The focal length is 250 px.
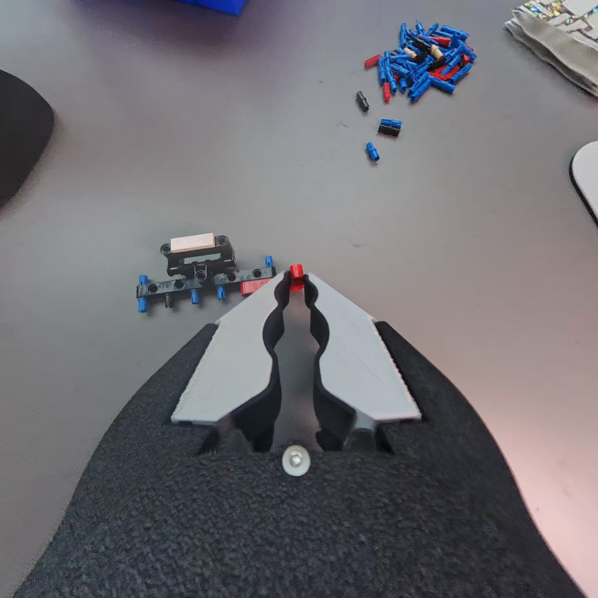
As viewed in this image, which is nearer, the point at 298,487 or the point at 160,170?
the point at 298,487

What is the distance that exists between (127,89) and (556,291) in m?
0.351

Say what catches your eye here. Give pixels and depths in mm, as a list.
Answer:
- small red pin [295, 275]: 141 mm
- black beam assembly [200, 275]: 153 mm

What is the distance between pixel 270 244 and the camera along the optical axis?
0.171 m

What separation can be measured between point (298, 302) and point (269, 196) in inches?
3.19

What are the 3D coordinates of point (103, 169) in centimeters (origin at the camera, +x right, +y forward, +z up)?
(-14.4, 18.4, 9.5)

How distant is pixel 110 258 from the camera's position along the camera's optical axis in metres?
0.168

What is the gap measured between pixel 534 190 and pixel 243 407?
0.245 m

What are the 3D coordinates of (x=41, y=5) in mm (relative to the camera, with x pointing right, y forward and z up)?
(-231, 225, 264)

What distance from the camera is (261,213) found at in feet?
0.581

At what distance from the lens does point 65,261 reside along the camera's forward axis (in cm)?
16.7

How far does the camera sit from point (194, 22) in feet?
0.728

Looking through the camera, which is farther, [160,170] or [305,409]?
[160,170]

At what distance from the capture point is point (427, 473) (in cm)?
5.0

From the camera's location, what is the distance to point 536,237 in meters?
0.174

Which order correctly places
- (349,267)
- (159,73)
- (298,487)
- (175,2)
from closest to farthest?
(298,487) → (349,267) → (159,73) → (175,2)

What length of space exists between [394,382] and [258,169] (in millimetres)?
175

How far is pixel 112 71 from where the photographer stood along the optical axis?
208 millimetres
